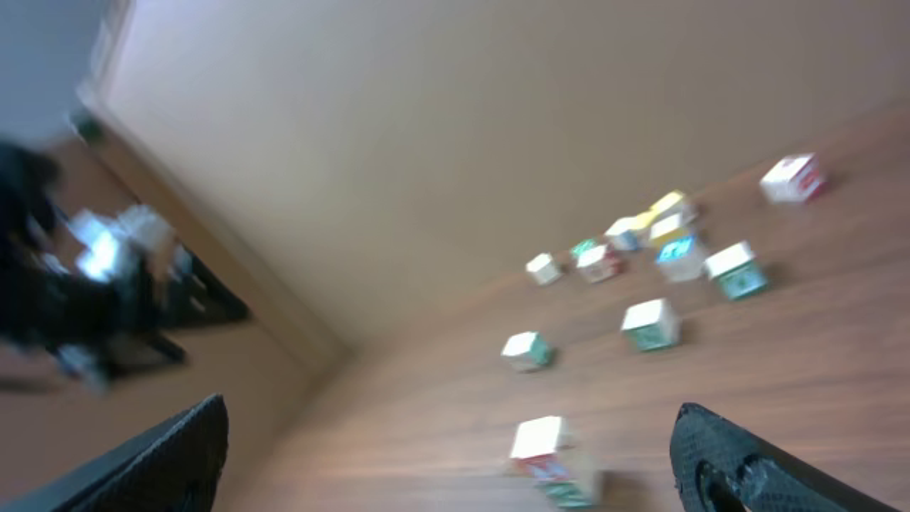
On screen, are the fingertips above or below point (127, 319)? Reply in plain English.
The fingertips appear below point (127, 319) in the picture.
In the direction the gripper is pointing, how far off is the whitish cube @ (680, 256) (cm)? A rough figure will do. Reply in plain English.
The forward offset of the whitish cube @ (680, 256) from the gripper's fingertips along the gripper's pointing direction is 33 centimeters.
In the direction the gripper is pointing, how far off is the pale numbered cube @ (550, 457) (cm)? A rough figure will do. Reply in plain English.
The forward offset of the pale numbered cube @ (550, 457) from the gripper's fingertips along the gripper's pointing direction is 15 centimeters.
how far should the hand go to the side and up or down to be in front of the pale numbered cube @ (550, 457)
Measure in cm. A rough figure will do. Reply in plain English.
The sideways and vertical offset from the gripper's axis to the pale numbered cube @ (550, 457) is 7 centimeters to the right and 18 centimeters down.
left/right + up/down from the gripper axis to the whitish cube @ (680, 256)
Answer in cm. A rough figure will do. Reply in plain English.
To line the gripper up with the whitish cube @ (680, 256) in its own frame, it should move 22 centimeters to the right and 11 centimeters down.
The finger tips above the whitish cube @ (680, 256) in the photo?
No.
